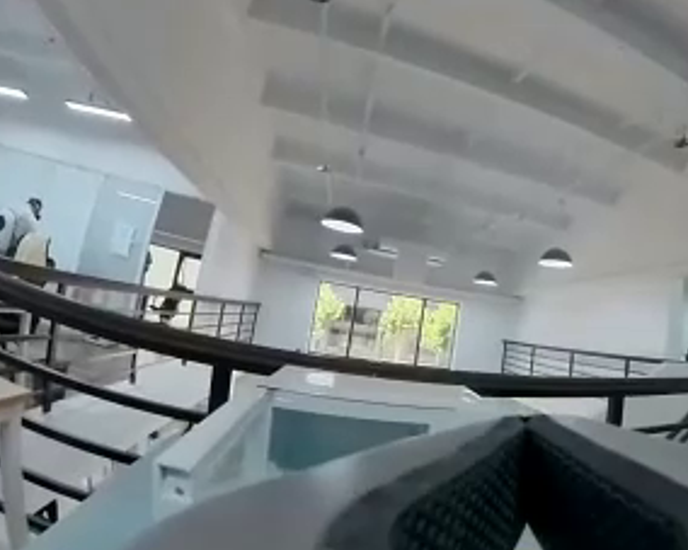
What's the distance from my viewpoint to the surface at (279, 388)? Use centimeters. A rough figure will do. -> 68 cm
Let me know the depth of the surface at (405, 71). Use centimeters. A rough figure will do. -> 342 cm
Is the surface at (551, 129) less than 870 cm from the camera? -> yes
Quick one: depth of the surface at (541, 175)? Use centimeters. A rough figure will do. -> 419 cm
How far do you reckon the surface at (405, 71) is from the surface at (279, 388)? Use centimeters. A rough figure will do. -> 359 cm
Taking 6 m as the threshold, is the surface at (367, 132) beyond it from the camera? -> no
